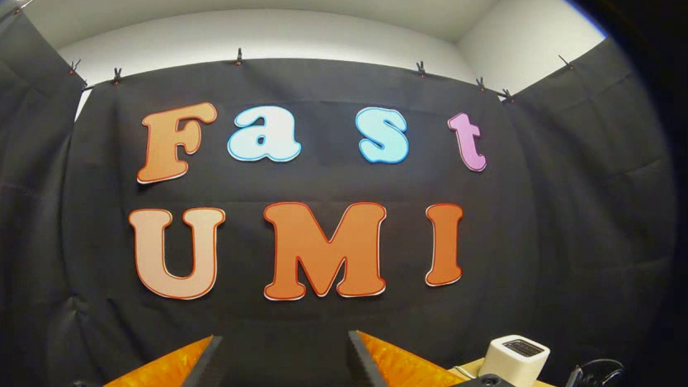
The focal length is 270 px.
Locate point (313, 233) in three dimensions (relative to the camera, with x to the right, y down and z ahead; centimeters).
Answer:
(-8.0, 12.1, 68.6)

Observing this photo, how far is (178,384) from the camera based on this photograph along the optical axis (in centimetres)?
6.3

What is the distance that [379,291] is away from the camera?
0.699m

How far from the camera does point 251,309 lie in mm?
618

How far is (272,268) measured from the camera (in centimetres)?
65.0

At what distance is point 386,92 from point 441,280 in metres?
0.755

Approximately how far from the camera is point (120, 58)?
100.6 centimetres

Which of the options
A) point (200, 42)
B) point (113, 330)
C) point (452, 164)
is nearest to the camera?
point (113, 330)

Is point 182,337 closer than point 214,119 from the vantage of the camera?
Yes

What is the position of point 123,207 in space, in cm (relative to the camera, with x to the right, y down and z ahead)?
(-64.0, 3.2, 57.5)

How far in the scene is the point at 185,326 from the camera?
56.0 cm

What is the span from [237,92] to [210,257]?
2.019 ft

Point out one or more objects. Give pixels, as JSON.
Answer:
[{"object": "toaster", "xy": [516, 360]}]

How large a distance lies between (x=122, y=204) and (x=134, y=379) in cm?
77.3

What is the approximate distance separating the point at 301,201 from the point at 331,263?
0.674 ft

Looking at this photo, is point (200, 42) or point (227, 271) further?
point (200, 42)

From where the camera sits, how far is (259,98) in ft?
2.589

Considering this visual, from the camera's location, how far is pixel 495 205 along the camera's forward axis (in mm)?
881
